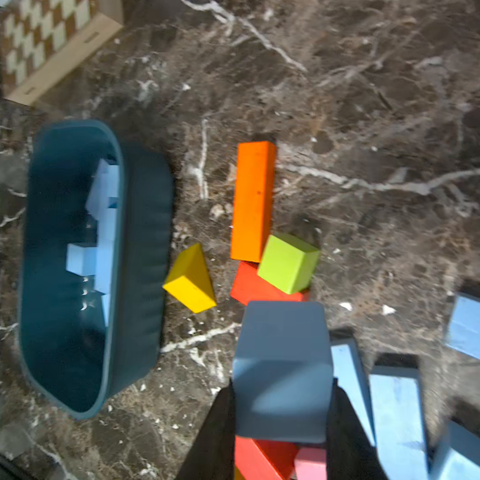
How wide is the cube at (284, 358) where the fingers would close on it?
(A) 3.0 cm (B) 4.2 cm
A
Give me the depth of the light blue block at (348, 371).
(A) 19.6 cm (B) 29.8 cm
A
